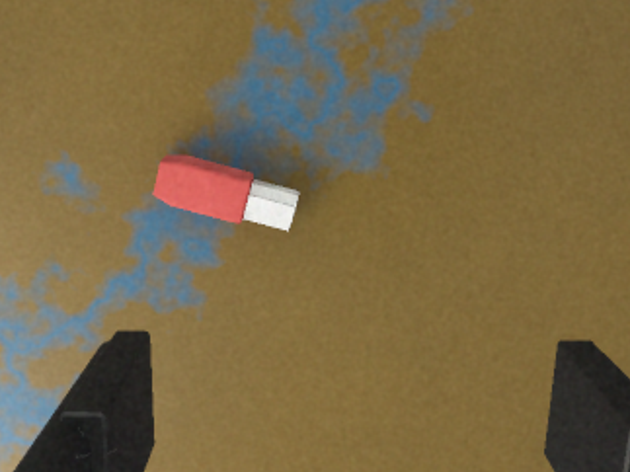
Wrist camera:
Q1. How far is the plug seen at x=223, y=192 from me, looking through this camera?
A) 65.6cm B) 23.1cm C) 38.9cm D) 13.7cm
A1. B) 23.1cm

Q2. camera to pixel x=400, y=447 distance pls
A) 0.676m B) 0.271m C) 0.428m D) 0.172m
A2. B) 0.271m

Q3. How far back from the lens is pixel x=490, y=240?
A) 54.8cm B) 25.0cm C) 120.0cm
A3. B) 25.0cm

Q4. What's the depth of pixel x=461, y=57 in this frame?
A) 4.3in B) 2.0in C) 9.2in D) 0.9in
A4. C) 9.2in

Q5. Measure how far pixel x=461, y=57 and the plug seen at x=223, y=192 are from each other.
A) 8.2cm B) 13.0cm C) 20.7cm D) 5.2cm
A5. A) 8.2cm

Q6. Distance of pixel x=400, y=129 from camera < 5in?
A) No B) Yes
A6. A) No

